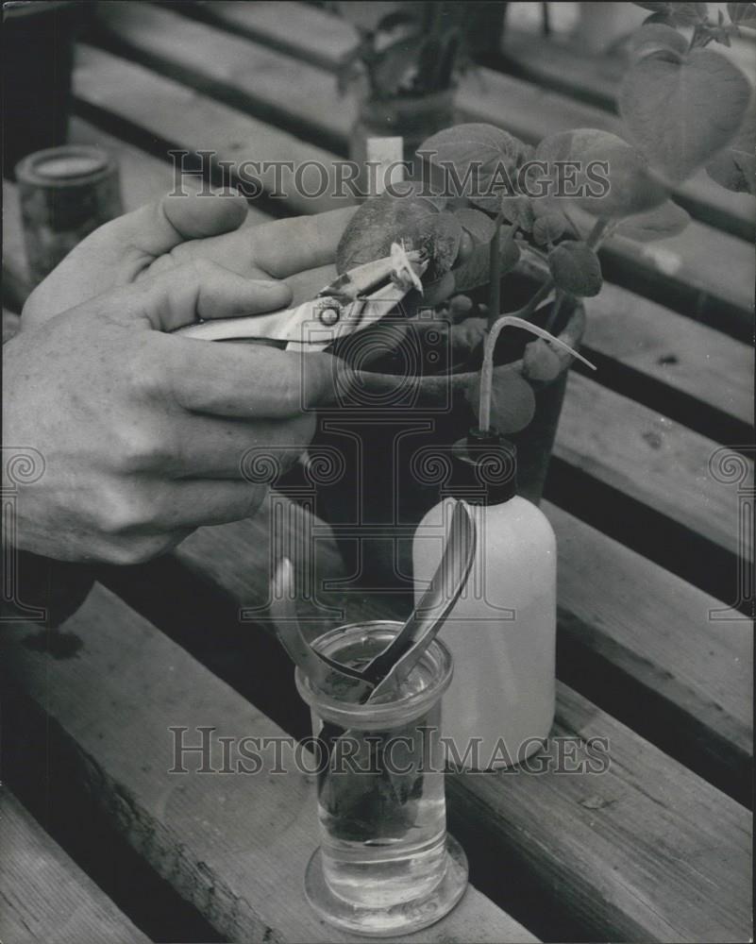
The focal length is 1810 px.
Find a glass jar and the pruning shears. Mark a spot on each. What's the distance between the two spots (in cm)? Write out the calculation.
Glass jar: at (381, 796), depth ≈ 82.2 cm
Pruning shears: at (326, 307), depth ≈ 84.7 cm
Difference in the image plane ≈ 22.6 cm
Depth difference = 84.7 - 82.2 = 2.5 cm
Distance = √(difference in the image plane² + depth difference²) = √(22.6² + 2.5²) = 22.7 cm
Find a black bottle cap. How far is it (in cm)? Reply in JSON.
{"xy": [483, 468], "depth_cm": 85.0}
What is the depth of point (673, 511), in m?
1.050
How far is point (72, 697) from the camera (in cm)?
95.8
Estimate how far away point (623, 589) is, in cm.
100.4
